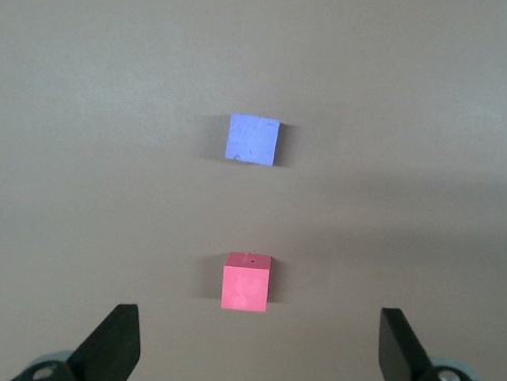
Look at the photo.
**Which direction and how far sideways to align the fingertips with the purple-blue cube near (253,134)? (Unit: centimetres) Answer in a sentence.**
I need to move sideways to line up with the purple-blue cube near (253,134), and the move is 3.1 cm to the left.

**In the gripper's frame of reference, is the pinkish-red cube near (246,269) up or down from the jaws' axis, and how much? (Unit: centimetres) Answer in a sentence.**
In the end effector's frame, the vertical correction needed to align with the pinkish-red cube near (246,269) is 9.2 cm down.

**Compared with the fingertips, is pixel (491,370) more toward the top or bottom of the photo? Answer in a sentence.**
Pixel (491,370) is closer to the bottom edge than the fingertips.

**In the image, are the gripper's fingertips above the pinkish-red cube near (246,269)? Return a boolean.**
False.

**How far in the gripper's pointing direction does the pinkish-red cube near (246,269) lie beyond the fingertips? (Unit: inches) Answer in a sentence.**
The axial distance from the jaws to the pinkish-red cube near (246,269) is 14.3 in.

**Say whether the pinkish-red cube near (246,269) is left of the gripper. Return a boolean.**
true

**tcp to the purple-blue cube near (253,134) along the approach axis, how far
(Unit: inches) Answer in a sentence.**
Projected onto the approach axis, the distance from the fingertips to the purple-blue cube near (253,134) comes to 14.2 in.

